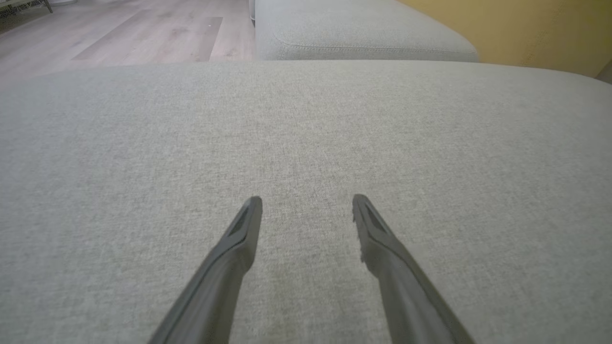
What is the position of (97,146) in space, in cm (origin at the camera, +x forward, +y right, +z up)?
(16.5, -15.2, 2.6)

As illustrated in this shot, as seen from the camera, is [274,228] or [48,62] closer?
[274,228]

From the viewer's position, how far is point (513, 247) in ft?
0.424

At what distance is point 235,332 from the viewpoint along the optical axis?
3.71 inches

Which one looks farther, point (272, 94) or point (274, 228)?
point (272, 94)

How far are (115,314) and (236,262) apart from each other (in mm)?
71

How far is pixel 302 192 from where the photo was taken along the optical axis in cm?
14.5

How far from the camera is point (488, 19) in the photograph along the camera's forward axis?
1.967 ft

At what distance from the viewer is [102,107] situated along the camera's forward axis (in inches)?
8.03

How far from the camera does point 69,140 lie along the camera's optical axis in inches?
6.72

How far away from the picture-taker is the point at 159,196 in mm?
138

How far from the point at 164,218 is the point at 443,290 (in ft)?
0.495

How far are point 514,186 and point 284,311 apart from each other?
0.572ft

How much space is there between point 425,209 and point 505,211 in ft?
0.176

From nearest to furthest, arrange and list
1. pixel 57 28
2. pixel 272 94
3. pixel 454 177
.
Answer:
pixel 454 177, pixel 272 94, pixel 57 28

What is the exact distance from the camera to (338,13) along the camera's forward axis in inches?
23.07

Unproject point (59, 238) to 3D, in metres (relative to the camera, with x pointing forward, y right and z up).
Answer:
(0.117, -0.130, -0.030)
